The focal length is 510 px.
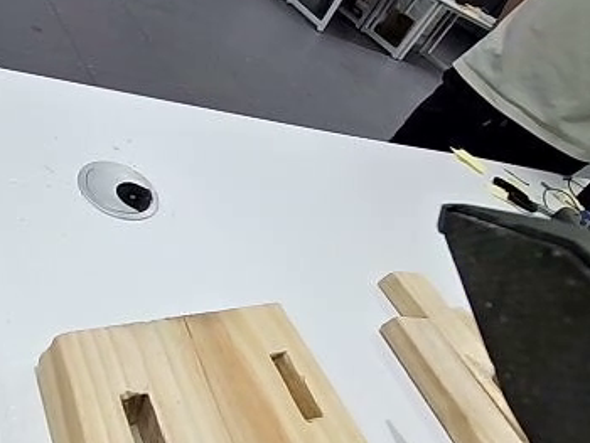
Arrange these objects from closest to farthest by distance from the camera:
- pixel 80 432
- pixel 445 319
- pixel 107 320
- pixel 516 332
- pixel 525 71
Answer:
pixel 516 332 < pixel 80 432 < pixel 107 320 < pixel 445 319 < pixel 525 71

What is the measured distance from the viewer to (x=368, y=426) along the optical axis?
309mm

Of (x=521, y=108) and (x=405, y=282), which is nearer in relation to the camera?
(x=405, y=282)

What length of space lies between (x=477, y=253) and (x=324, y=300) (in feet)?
0.988

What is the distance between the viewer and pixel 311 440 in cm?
24.7

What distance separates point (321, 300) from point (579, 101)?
92.4 cm

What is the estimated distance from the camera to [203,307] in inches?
12.16

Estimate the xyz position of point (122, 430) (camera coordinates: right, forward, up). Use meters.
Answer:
(-0.069, 0.198, -0.084)

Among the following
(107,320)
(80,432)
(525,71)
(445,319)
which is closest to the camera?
(80,432)

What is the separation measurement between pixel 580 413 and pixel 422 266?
0.459 m

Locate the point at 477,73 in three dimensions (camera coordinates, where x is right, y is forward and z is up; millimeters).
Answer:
(385, 1146, 318)

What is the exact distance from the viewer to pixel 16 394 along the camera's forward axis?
0.665 feet

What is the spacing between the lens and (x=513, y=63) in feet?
3.622

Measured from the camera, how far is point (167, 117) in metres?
0.470

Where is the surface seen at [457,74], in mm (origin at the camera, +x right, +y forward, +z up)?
(357, 1188, 327)

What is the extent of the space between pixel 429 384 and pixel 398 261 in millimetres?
157

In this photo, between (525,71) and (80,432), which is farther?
(525,71)

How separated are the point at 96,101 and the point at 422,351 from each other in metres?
0.327

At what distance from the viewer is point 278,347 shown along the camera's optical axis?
0.284 metres

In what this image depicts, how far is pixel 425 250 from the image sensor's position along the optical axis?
0.554 meters

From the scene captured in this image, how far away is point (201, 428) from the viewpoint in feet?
0.716

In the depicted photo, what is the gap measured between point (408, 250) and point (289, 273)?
188 mm
